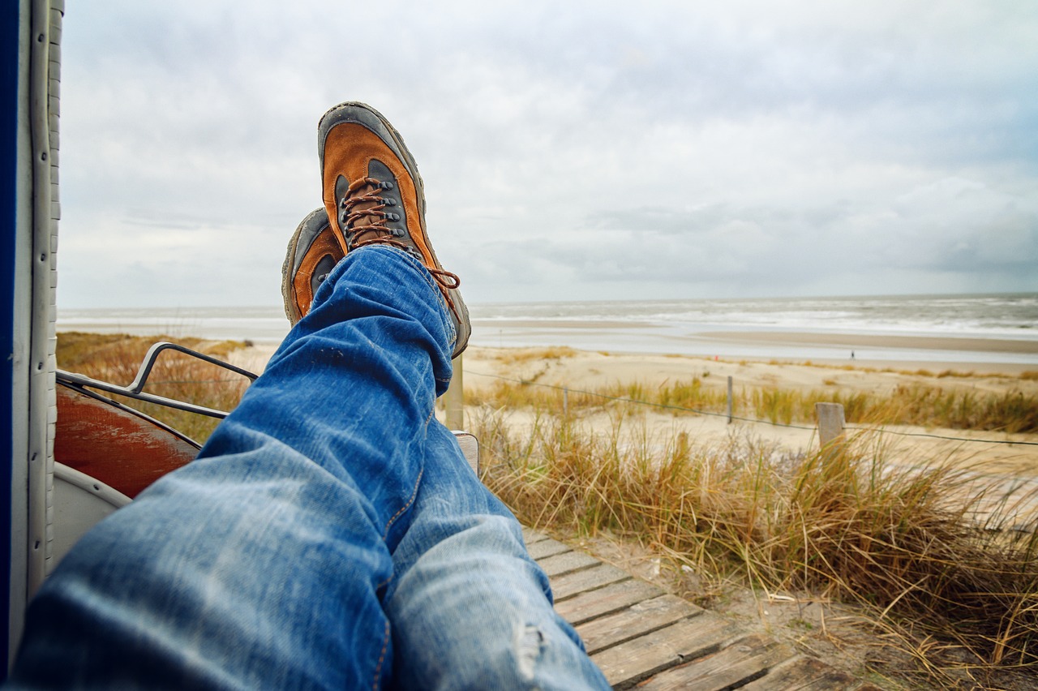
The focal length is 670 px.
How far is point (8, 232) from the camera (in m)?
0.243
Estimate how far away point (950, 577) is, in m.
0.613
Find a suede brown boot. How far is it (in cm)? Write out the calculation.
Location: (380, 196)
Opposite edges: (330, 111), (465, 344)
Size in pixels = sqrt((465 - 330)^2 + (344 - 111)^2) = 269 px
Actual size ≈ 27.0 cm
Depth = focal length * actual size / size in pixels = 670 * 27.0 / 269 = 67.2 cm
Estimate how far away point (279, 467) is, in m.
0.264
